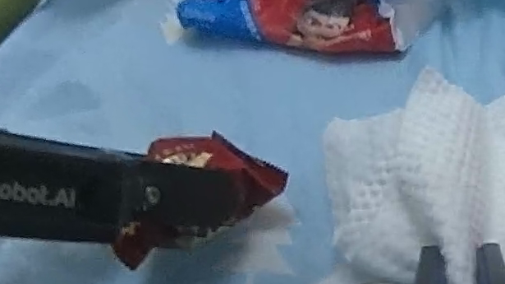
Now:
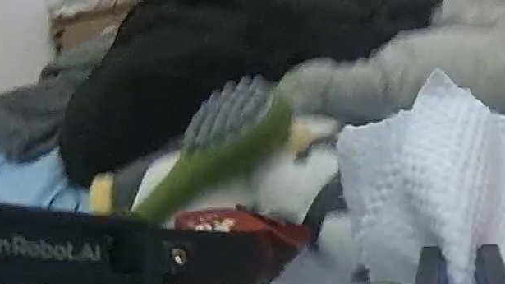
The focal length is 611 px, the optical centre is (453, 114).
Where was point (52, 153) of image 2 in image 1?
out of view
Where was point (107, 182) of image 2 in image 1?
out of view
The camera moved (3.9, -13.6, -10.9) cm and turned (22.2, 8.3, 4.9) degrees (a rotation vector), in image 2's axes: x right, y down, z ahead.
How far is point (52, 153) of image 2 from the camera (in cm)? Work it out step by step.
Match in image 1: out of view, so can't triangulate
Depth ≈ 84.2 cm
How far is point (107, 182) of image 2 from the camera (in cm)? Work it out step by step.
Match in image 1: out of view, so can't triangulate
Depth ≈ 57.2 cm
